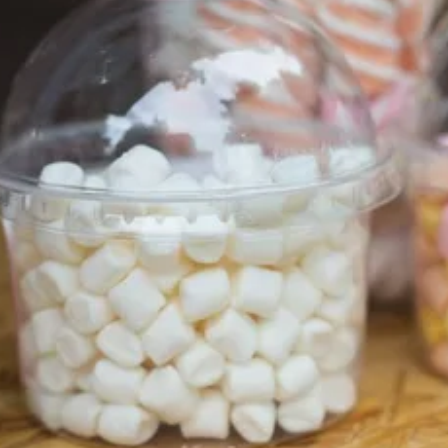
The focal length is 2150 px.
The camera sees the dome lid located at (189, 106) at a depth of 518 millimetres.
The Euclidean distance from the transparent container located at (186, 223) to the dome lid located at (189, 106) measures 36 millimetres.
The distance from the camera to the point at (65, 334) is 505 millimetres.
The 3D distance between the point at (254, 334) and the point at (256, 80) comes to 66 millimetres.
The distance between the lens and the transparent container located at (186, 223) is 495 millimetres.
The point at (65, 334) and the point at (170, 256) sit about 33 millimetres from each other.
In this image, the depth of the point at (256, 80) is roughly 530 millimetres.
From the viewpoint of this photo, the point at (254, 334) is 502 millimetres away.
